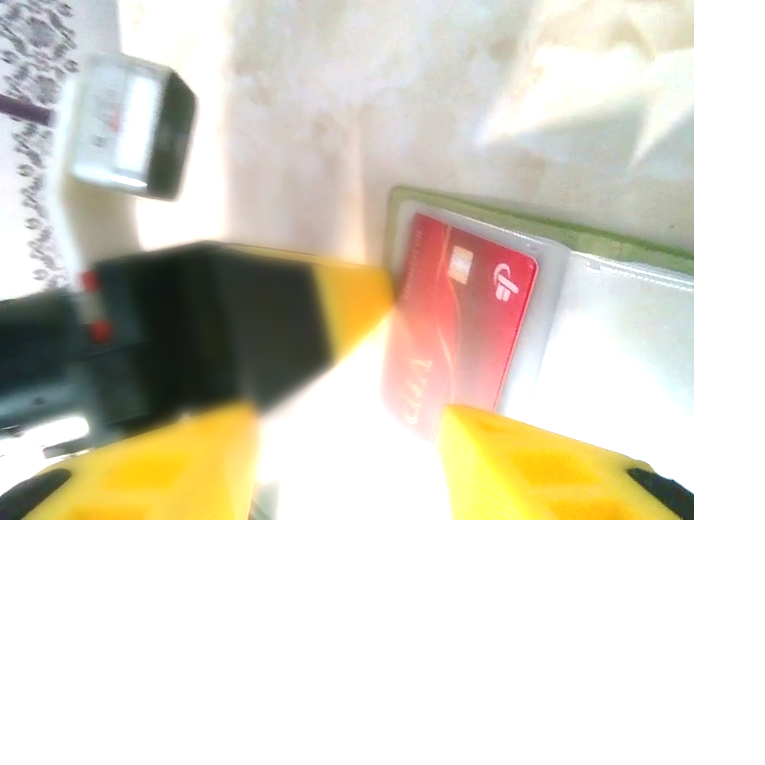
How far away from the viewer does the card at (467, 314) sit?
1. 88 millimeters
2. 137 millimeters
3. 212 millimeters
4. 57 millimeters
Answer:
2. 137 millimeters
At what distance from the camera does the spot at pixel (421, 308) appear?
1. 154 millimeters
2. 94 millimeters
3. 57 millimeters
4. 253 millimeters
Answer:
1. 154 millimeters
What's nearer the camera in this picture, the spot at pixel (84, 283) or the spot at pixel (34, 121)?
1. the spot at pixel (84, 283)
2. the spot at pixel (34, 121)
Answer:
1. the spot at pixel (84, 283)
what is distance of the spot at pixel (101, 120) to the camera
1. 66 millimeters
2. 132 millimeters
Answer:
2. 132 millimeters
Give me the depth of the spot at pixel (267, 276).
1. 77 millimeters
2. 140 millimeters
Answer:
2. 140 millimeters
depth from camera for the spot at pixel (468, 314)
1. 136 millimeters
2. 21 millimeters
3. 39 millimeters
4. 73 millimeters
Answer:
1. 136 millimeters
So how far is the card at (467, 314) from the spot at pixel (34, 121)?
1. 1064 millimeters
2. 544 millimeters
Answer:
2. 544 millimeters
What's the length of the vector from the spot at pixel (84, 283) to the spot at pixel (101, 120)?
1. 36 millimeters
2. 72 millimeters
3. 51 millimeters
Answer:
3. 51 millimeters
